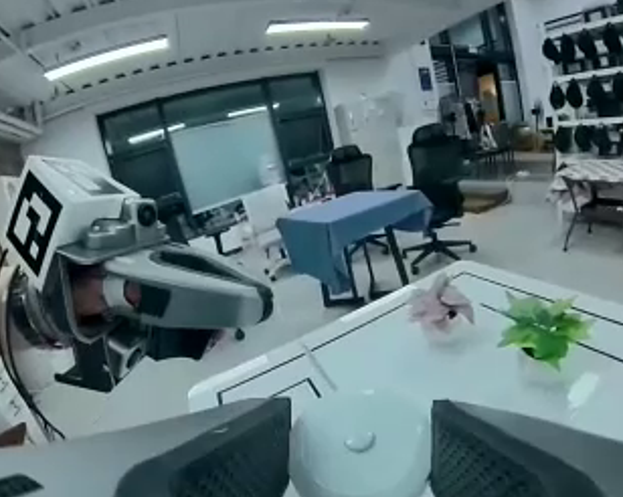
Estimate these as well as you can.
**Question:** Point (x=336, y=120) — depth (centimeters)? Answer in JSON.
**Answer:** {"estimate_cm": 492.2}

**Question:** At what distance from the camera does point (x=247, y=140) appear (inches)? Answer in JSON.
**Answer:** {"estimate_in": 191.8}

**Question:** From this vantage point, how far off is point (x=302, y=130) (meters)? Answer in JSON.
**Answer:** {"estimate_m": 5.107}

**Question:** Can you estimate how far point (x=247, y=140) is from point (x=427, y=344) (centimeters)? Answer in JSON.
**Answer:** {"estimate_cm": 499.9}

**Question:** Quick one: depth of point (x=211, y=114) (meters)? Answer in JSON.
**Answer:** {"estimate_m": 4.627}

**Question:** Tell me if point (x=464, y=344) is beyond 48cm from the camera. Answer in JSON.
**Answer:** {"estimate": false}

